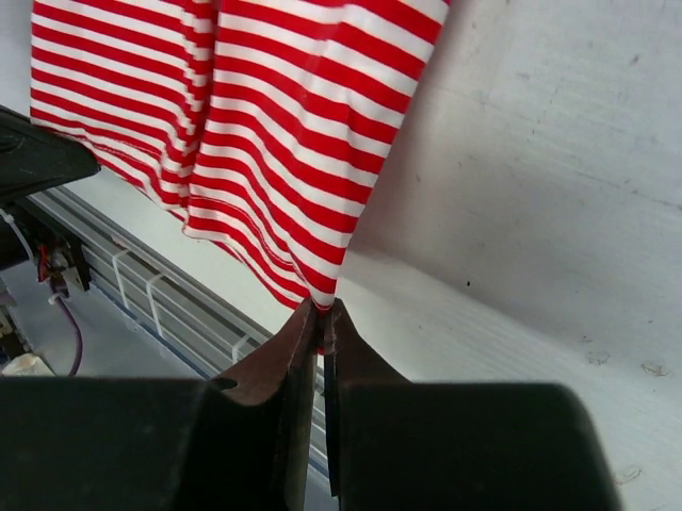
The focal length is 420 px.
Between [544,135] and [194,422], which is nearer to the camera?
[194,422]

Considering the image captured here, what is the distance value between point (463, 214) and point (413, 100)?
4.1cm

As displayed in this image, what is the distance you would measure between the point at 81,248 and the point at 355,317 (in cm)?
32.9

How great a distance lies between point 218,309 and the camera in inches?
11.41

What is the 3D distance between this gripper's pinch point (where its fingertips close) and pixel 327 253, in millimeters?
22

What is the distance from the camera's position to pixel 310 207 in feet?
0.447

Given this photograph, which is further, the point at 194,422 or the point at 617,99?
the point at 617,99

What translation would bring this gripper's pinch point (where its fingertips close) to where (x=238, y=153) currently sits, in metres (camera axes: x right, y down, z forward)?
(-0.036, -0.060, 0.020)

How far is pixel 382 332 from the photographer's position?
196 millimetres

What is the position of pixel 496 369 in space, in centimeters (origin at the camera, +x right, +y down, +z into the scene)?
(6.2, 4.3, 16.5)

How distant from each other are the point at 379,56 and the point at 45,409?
114mm

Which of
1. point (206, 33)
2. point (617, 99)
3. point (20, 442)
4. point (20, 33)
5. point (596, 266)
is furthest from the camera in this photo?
point (20, 33)

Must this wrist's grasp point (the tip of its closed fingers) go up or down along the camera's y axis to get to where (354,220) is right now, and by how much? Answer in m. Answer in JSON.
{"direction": "up", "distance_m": 0.030}

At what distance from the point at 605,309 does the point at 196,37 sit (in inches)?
6.78

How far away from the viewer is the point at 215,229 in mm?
193

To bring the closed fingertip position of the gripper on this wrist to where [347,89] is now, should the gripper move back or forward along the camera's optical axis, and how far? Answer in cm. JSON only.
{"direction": "back", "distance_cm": 2.9}

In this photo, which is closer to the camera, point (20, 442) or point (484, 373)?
point (20, 442)

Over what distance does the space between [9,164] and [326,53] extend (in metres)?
0.180

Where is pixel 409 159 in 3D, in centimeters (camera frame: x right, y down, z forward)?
(2.4, -3.6, 14.5)

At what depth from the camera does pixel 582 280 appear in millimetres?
129

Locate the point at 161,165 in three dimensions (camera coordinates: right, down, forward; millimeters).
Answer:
(-83, -44, 191)

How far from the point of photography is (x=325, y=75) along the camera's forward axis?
12.2 cm

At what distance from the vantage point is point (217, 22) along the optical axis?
155mm

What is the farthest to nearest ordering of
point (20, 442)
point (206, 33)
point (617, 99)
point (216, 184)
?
point (216, 184) → point (206, 33) → point (617, 99) → point (20, 442)

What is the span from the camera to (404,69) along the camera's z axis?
4.65 inches

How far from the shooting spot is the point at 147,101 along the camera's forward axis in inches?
7.33

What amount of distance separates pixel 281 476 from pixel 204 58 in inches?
6.08
